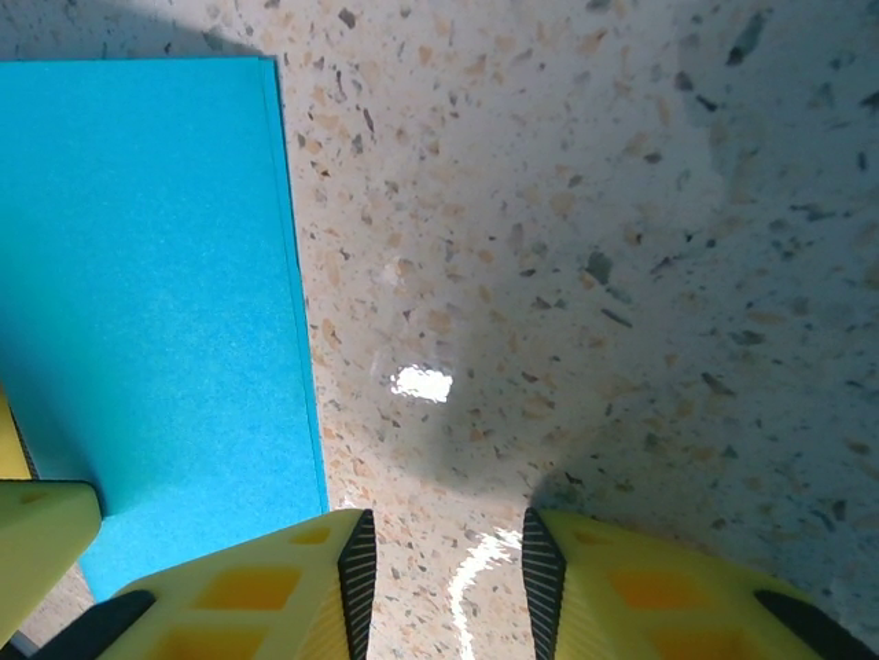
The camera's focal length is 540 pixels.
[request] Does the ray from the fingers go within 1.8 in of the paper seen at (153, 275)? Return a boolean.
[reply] false
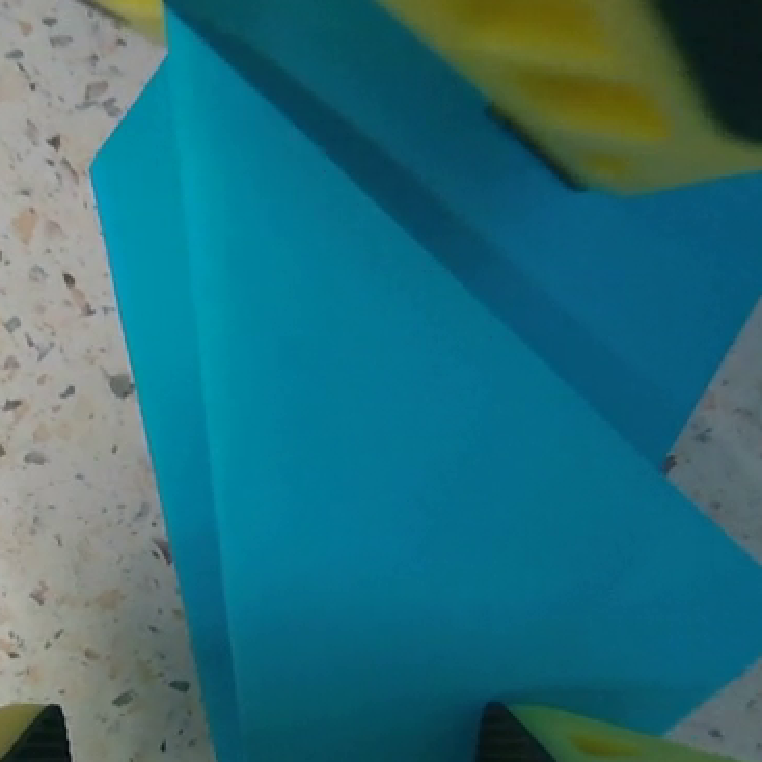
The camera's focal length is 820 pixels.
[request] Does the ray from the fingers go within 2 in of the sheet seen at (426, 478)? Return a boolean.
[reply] true
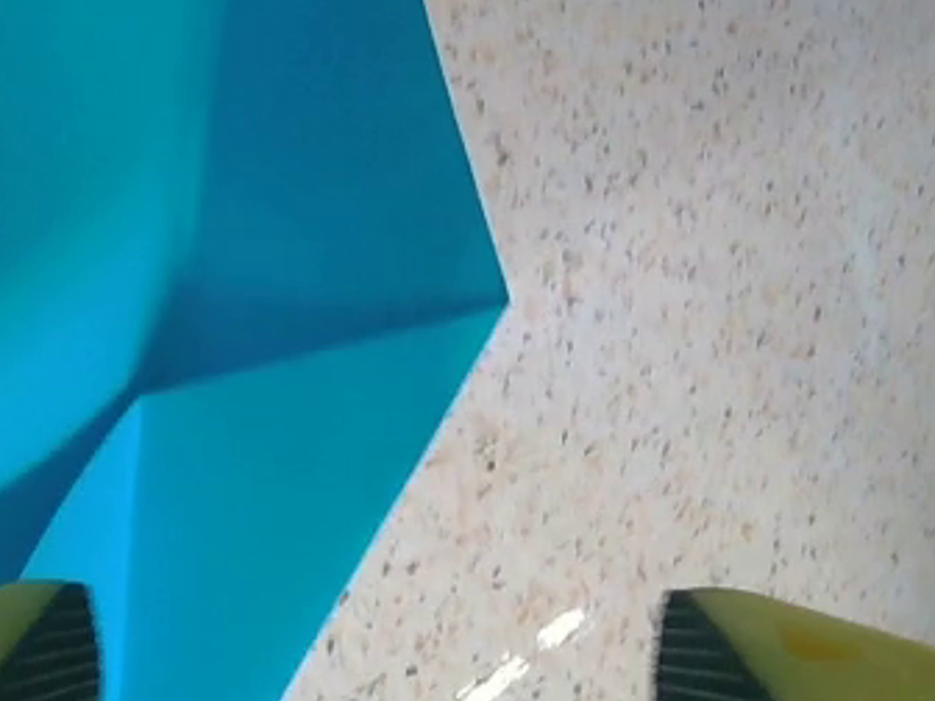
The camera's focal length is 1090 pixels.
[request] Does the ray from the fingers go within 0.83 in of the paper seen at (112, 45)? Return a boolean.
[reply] false
